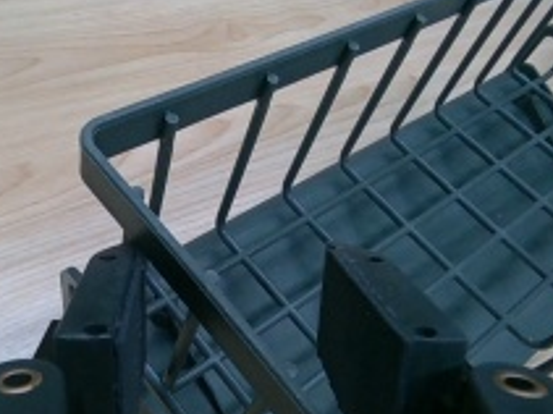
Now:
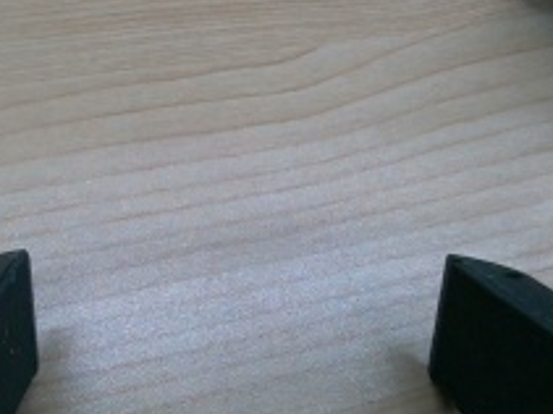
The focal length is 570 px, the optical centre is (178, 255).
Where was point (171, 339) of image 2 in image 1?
out of view
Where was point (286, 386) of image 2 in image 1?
out of view
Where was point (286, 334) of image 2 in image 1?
out of view
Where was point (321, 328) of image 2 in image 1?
out of view
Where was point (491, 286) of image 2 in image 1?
on the gripper
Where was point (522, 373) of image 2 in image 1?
on the gripper
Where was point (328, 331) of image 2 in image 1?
out of view
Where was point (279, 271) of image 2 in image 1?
out of view
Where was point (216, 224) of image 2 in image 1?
out of view
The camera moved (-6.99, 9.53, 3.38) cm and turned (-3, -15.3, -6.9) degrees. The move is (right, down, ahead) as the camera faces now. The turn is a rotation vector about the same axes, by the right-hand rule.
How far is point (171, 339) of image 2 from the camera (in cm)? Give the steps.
Same point in image 1: out of view, so can't triangulate
Estimated depth ≈ 10.9 cm
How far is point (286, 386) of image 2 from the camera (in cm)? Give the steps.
Same point in image 1: out of view, so can't triangulate
Estimated depth ≈ 10.5 cm
